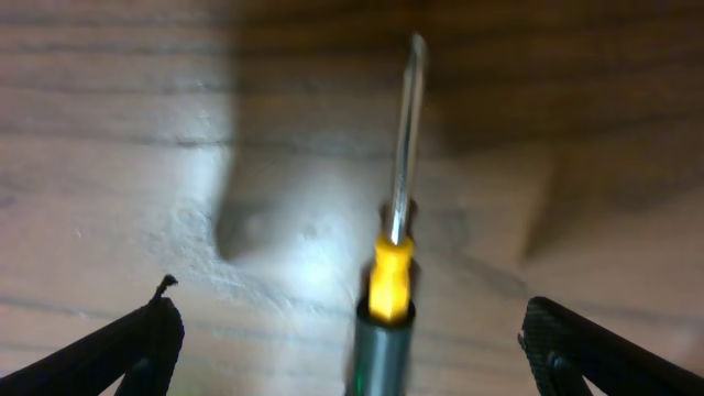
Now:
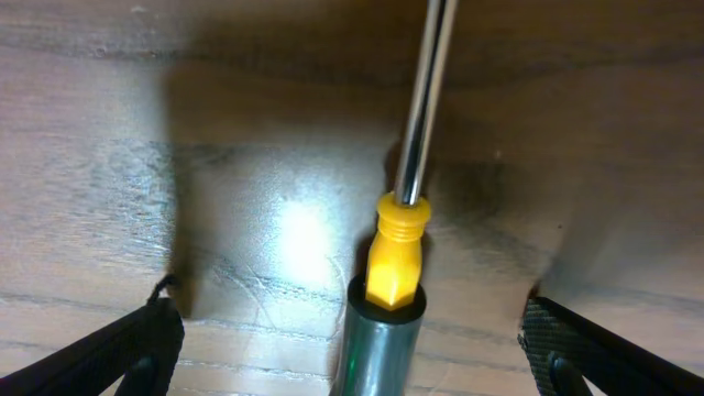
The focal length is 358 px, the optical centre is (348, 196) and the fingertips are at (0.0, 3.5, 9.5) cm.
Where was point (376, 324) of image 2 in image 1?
[377, 332]
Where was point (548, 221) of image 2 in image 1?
[507, 251]
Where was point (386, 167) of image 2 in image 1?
[381, 214]
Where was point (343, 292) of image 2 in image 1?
[353, 308]
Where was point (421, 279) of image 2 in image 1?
[413, 298]
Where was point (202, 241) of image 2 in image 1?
[245, 271]
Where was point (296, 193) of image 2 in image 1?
[315, 233]
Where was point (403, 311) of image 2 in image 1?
[398, 322]
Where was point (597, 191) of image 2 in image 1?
[541, 228]
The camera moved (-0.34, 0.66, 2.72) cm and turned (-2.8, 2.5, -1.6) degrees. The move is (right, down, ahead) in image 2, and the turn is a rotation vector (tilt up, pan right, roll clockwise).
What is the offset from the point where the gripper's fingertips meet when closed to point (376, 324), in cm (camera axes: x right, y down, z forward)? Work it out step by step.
Match in image 1: (377, 332)
Lens distortion: small
With the camera's turn undone = (377, 332) rotated by (2.8, -2.5, 1.6) degrees = (357, 313)
Shift in x = 357 - 376 = -19 px
Pixels from centre = 357 - 348 = 9 px
Depth = (focal length * move right - pixels from centre * move ahead) / shift = (358 * (-0.34) - 9 * 2.72) / (-19) = (-121.72 - 24.48) / (-19) = -146.2 / (-19) = 7.7 cm
Right of the camera = (x - centre x) * depth / focal length = (376 - 348) * 7.7 / 358 = 0.6 cm
Down from the camera = (y - centre y) * depth / focal length = (324 - 196) * 7.7 / 358 = 2.8 cm
Offset = (right, down, depth) - fingertips = (0.6, 2.8, 7.7) - (0.0, 3.5, 9.5) = (0.6, -0.7, -1.8) cm
If I closed now, would that point be between the fingertips? maybe
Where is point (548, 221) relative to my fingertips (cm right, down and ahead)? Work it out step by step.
Match in image 1: (507, 251)
Lens distortion: small
With the camera's turn undone = (507, 251) rotated by (2.8, -2.5, 1.6) degrees = (486, 236)
Shift in x = 486 - 548 = -62 px
Pixels from centre = 486 - 348 = 138 px
Depth = (focal length * move right - pixels from centre * move ahead) / shift = (358 * (-0.34) - 138 * 2.72) / (-62) = (-121.72 - 375.36) / (-62) = -497.08 / (-62) = 8.0 cm
Right of the camera = (x - centre x) * depth / focal length = (548 - 348) * 8.0 / 358 = 4.5 cm
Down from the camera = (y - centre y) * depth / focal length = (221 - 196) * 8.0 / 358 = 0.6 cm
Offset = (right, down, depth) - fingertips = (4.5, 0.6, 8.0) - (0.0, 3.5, 9.5) = (4.5, -2.9, -1.5) cm
If I closed now, would that point be between the fingertips? no
